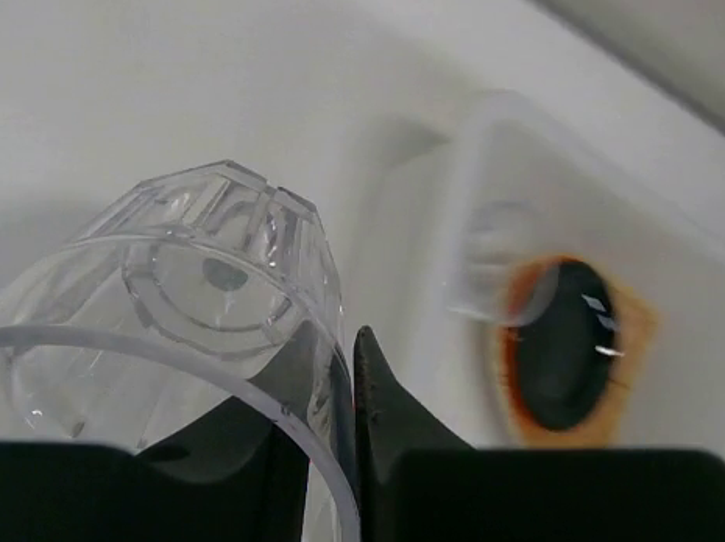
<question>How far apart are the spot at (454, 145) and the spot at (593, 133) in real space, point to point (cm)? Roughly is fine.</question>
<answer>Around 32 cm</answer>
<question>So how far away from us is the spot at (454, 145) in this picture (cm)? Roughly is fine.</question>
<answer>Around 35 cm</answer>
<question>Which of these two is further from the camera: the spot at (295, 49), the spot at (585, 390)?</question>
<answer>The spot at (585, 390)</answer>
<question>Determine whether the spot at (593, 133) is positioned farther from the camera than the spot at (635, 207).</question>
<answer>Yes</answer>
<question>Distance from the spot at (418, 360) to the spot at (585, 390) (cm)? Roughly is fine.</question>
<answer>Around 30 cm</answer>
